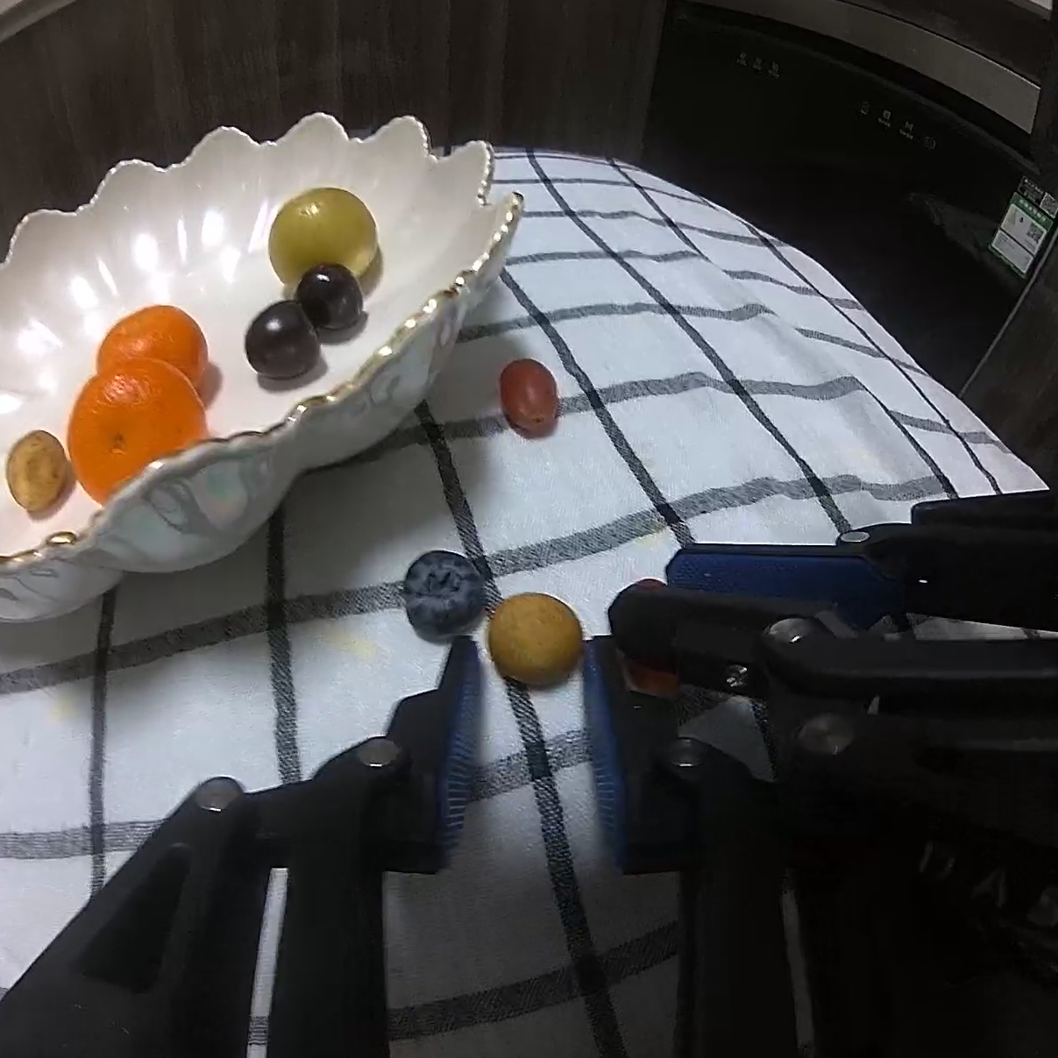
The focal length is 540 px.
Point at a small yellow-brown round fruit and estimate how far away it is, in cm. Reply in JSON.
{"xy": [535, 638], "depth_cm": 11.9}
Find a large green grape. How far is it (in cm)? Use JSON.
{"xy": [323, 233], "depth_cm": 17.8}
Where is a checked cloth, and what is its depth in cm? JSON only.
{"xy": [713, 410], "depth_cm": 18.6}
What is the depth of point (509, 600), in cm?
12.8
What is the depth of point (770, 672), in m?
0.07
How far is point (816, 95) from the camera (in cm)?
37.4
